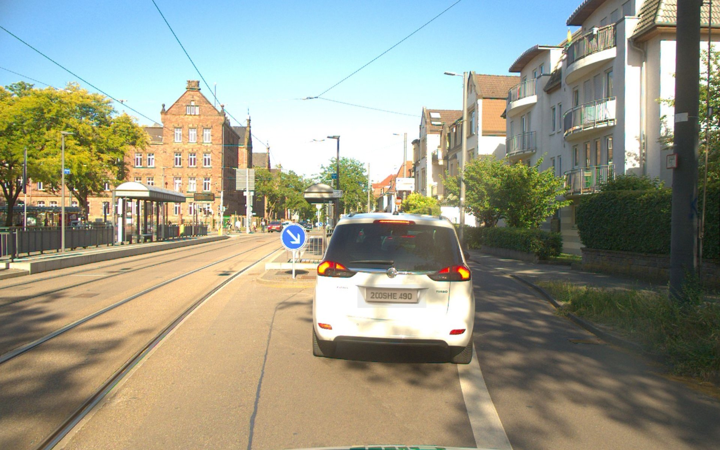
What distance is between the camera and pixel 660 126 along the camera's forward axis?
23731mm

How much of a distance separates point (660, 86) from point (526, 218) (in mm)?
8337

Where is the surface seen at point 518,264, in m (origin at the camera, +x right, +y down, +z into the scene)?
(5.80, 1.57, 23.02)

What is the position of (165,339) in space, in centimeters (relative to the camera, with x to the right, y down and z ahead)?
(-264, 148, 796)

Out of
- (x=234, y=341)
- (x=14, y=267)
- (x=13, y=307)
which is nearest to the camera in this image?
(x=234, y=341)

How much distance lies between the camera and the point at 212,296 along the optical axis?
1268cm

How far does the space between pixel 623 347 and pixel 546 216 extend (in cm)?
2149

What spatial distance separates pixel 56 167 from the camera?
49.1m

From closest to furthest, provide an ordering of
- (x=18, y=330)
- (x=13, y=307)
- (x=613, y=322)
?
(x=18, y=330), (x=613, y=322), (x=13, y=307)

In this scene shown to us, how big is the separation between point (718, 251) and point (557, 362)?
7.89m

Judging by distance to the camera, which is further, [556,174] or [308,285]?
[556,174]

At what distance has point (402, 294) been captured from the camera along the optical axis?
6.27 m

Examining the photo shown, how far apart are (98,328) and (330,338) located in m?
4.32

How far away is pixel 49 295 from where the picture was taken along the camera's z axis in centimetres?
1274

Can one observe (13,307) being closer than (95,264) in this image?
Yes

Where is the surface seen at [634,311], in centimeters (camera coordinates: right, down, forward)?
(373, 119, 842)

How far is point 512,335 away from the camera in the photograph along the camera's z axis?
8.72 meters

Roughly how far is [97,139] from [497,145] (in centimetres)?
3586

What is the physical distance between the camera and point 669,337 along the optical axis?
7221 millimetres

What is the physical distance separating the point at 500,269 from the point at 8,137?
48831mm

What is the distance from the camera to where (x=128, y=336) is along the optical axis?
8.21 metres

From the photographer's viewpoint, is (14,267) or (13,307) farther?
(14,267)

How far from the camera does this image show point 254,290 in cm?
1352
